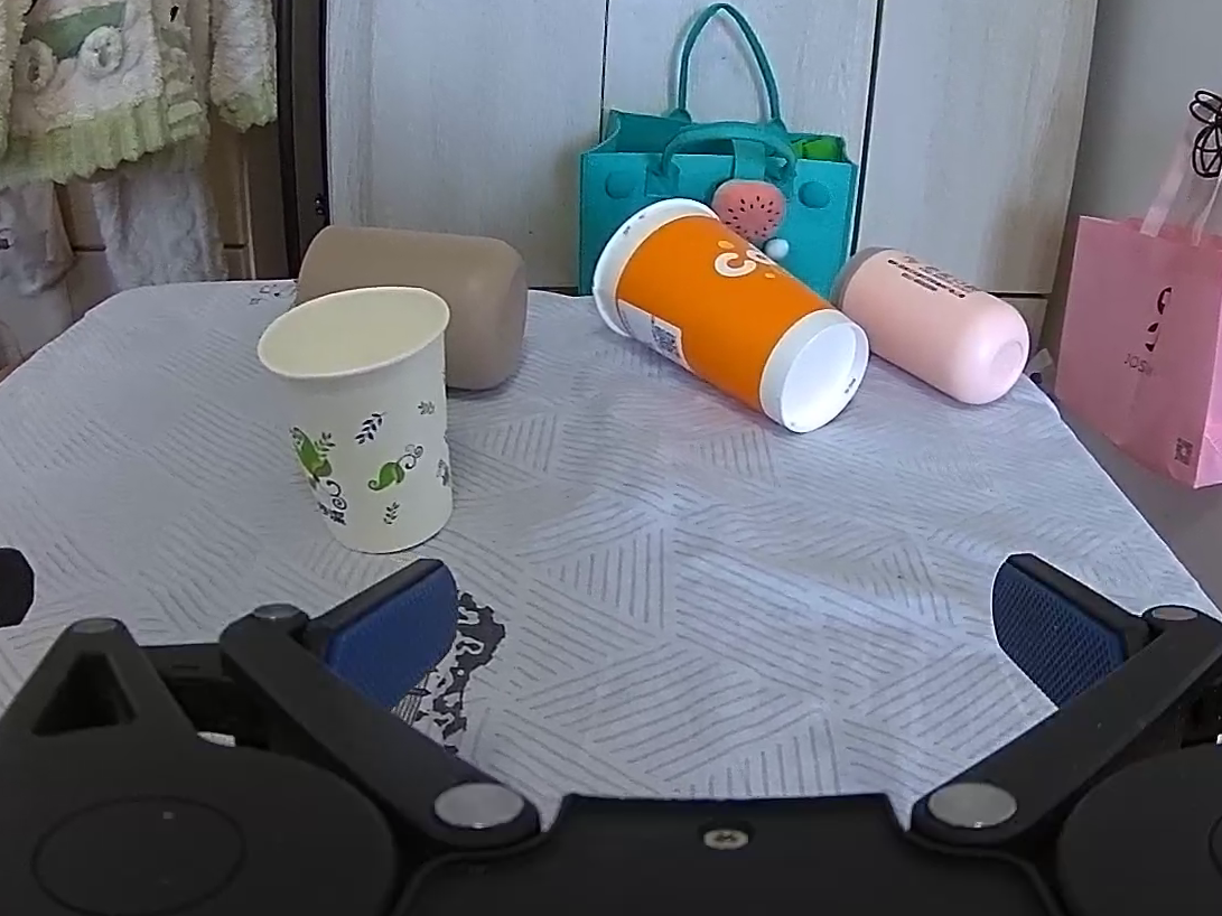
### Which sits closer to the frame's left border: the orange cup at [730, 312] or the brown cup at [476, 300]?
The brown cup

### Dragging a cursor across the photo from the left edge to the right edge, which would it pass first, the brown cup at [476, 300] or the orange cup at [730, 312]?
The brown cup

